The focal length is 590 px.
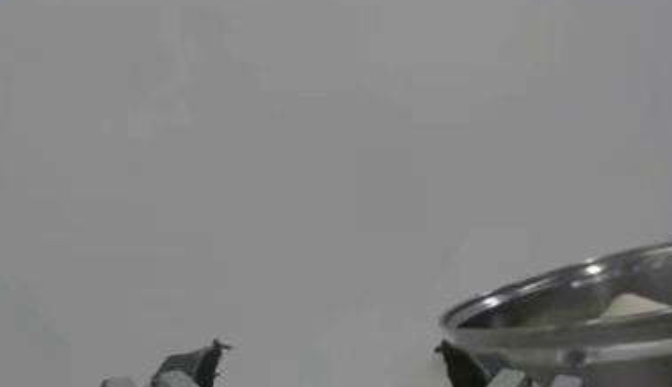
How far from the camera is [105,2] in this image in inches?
24.41

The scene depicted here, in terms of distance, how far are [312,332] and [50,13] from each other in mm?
440

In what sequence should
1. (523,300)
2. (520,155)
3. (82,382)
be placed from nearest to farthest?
(523,300) < (82,382) < (520,155)

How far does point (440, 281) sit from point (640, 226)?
0.273 m

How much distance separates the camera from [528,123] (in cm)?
72.4

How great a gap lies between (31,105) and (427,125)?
0.433 meters

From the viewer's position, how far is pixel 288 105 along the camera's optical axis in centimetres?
65.6

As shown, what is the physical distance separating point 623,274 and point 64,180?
53.3 centimetres

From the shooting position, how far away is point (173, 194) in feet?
2.035

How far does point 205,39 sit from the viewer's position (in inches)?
25.22

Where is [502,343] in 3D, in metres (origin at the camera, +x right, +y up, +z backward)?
(0.081, -0.074, -0.290)

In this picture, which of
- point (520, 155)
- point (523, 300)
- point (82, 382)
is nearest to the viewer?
point (523, 300)

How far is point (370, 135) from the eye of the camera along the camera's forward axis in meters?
0.676

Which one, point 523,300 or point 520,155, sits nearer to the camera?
point 523,300

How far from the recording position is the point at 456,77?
0.705 metres

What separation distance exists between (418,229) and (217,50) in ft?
0.988

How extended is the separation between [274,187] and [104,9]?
0.261m

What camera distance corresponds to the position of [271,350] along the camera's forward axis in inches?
24.84

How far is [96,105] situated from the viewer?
0.610 meters

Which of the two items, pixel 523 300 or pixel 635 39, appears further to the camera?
pixel 635 39

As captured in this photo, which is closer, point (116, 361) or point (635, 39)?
point (116, 361)

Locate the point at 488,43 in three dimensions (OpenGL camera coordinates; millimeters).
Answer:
(178, 177, -718)

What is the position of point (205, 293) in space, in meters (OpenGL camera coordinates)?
(-0.141, -0.108, -0.620)
